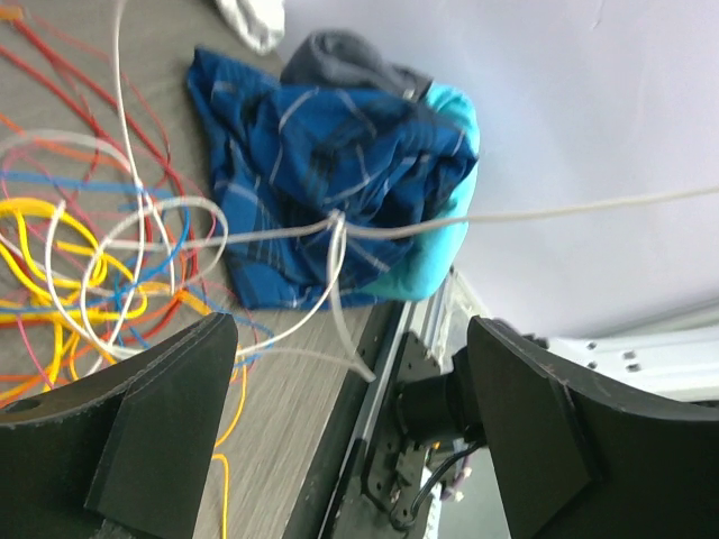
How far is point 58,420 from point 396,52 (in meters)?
0.57

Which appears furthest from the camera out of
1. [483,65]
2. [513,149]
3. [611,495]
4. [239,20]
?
[513,149]

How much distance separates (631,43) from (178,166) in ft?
1.61

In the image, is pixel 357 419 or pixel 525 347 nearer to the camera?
pixel 525 347

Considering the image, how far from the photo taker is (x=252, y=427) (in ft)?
1.00

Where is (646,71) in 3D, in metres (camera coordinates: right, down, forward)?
(0.320, -0.225, 0.488)

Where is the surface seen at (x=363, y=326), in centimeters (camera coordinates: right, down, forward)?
(0.3, 5.6, 45.9)

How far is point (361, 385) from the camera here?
0.43m

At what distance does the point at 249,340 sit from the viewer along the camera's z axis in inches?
13.11

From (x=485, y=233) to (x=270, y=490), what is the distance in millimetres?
476

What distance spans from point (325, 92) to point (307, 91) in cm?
1.6

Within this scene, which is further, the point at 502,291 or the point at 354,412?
the point at 502,291

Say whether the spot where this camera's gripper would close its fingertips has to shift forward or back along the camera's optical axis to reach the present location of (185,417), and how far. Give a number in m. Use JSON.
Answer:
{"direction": "back", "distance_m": 0.046}

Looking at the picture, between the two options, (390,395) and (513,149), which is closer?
(390,395)

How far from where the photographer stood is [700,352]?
33.2cm

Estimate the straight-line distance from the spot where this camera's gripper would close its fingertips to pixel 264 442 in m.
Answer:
0.20

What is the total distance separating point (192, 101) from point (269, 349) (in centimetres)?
22.5

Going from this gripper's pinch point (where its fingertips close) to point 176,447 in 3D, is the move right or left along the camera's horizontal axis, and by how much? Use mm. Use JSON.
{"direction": "left", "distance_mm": 38}

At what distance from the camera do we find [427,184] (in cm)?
42.2

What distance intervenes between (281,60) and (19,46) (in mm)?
303

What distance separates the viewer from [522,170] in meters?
0.58

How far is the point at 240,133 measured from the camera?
358 millimetres

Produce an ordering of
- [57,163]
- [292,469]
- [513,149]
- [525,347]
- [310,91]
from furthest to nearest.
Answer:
[513,149], [310,91], [292,469], [57,163], [525,347]

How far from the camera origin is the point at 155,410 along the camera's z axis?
0.290 feet

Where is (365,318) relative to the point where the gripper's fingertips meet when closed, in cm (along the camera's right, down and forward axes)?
(0.9, 3.1, 31.6)

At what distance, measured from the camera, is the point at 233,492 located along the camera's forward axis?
0.28m

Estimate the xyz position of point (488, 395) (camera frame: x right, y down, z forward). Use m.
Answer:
(0.036, 0.035, 0.124)
